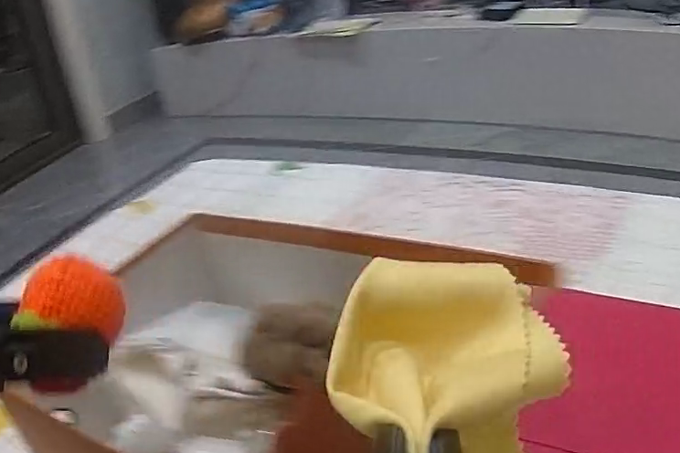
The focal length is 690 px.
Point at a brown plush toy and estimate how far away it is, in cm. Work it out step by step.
Pixel: (285, 353)
Edge pixels: (278, 387), (297, 304)
Apparent size = √((297 − 278)² + (387 − 304)²) = 85 px
Actual size ≈ 4.9 cm
Depth = focal length × actual size / apparent size = 690 × 4.9 / 85 = 39.8 cm
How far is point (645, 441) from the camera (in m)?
0.258
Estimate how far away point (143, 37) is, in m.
2.537
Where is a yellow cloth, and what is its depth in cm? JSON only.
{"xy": [438, 345], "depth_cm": 14.8}
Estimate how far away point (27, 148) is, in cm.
234.8
